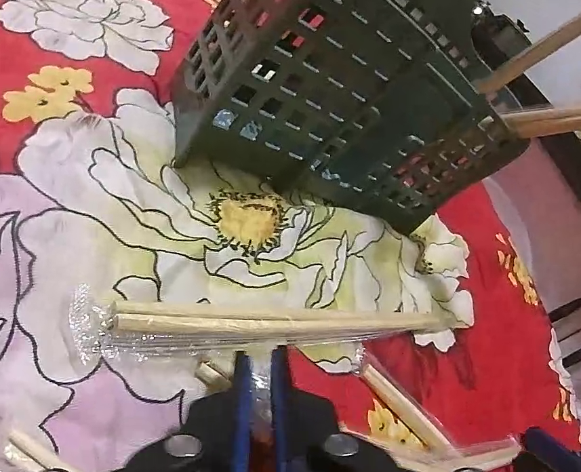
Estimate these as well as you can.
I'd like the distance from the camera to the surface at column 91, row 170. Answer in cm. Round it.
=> approx. 13 centimeters
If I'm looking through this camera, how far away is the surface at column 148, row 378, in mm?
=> approx. 109 millimeters
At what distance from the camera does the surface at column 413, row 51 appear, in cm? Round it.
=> approx. 16 centimeters
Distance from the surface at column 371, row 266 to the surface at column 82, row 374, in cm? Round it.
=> approx. 16 centimeters
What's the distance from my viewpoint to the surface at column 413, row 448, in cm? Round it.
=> approx. 17 centimeters
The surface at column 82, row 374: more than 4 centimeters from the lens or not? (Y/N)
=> Y
